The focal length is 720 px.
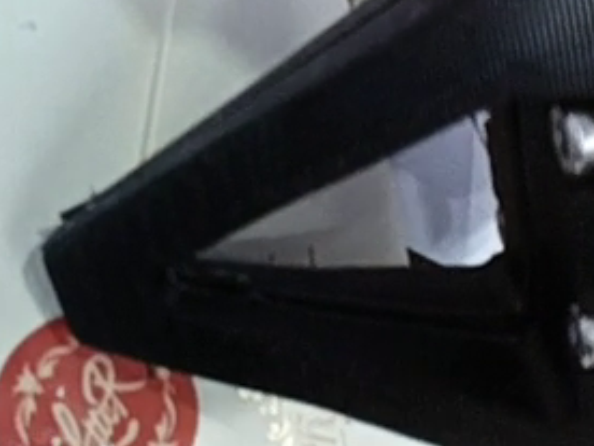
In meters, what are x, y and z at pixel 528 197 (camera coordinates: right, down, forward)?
(0.025, -0.002, 0.074)

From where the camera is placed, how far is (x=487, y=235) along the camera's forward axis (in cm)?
14.3

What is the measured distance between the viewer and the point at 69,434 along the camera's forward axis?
9.4cm

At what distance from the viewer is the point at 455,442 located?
8.2 cm

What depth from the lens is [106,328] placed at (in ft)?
0.292

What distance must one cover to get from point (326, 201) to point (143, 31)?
4.1 centimetres

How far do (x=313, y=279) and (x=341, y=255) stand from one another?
2.5 centimetres

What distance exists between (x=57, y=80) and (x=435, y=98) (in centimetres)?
6.0

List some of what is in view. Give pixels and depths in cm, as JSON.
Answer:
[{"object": "round red sticker", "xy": [82, 423], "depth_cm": 9.5}]

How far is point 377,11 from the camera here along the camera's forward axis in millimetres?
76

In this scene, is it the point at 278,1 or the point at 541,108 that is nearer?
the point at 541,108

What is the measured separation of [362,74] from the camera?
66 mm

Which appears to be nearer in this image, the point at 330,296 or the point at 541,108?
the point at 541,108

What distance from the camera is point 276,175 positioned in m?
0.074

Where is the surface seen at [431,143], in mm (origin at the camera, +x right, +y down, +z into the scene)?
(26, -15, 138)

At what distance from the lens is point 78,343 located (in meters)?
0.092
